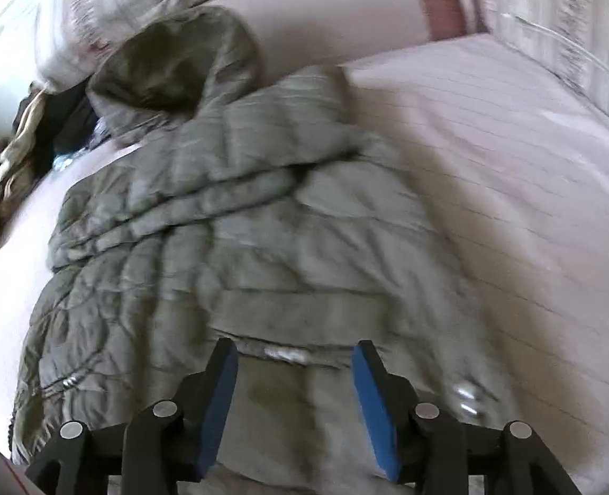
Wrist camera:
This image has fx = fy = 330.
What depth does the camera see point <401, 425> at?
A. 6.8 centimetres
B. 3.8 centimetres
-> A. 6.8 centimetres
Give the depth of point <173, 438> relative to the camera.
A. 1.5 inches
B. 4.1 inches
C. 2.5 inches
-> C. 2.5 inches
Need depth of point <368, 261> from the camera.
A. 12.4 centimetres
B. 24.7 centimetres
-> B. 24.7 centimetres
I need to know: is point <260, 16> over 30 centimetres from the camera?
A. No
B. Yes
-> B. Yes
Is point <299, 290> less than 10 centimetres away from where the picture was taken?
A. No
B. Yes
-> A. No
